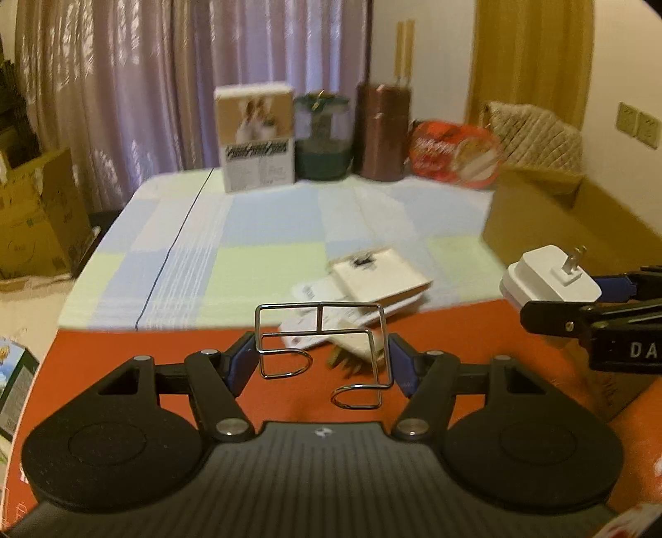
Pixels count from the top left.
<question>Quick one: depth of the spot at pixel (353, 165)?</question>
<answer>61.1 cm.</answer>
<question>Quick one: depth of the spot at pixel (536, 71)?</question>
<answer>56.0 cm.</answer>
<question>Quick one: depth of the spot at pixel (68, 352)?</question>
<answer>25.2 cm.</answer>
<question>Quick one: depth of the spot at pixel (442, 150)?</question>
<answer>57.6 cm.</answer>
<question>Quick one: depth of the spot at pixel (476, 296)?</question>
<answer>34.2 cm.</answer>
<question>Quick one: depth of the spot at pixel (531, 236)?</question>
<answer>31.9 cm.</answer>
